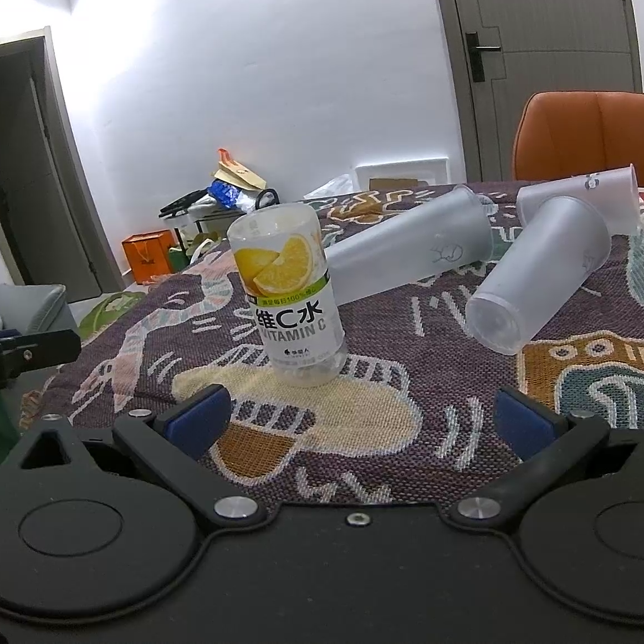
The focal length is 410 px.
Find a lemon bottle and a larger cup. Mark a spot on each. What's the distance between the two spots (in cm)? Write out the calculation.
Lemon bottle: pixel (277, 242), depth ≈ 25.2 cm
Larger cup: pixel (566, 242), depth ≈ 30.6 cm
Gap across the image ≈ 22.1 cm
Depth gap = 30.6 − 25.2 = 5.4 cm
Distance = √(gap across the image² + depth gap²) = √(22.1² + 5.4²) = 22.8 cm
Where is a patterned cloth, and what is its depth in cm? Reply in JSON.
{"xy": [403, 427], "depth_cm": 25.8}
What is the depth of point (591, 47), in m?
1.36
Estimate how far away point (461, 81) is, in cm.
162.8
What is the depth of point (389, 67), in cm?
168.5
